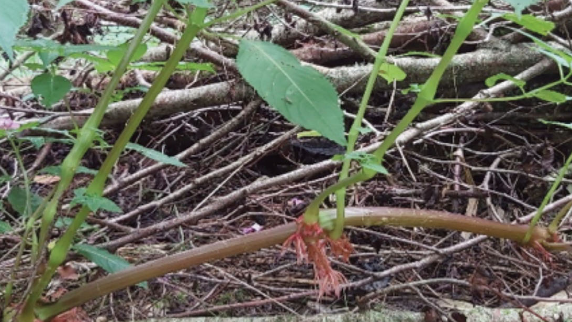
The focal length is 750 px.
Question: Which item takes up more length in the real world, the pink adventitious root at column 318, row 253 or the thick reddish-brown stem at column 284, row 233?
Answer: thick reddish-brown stem

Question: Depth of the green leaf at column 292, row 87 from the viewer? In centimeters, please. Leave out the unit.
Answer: 48.1

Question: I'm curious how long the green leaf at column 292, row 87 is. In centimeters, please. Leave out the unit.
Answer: 8.8

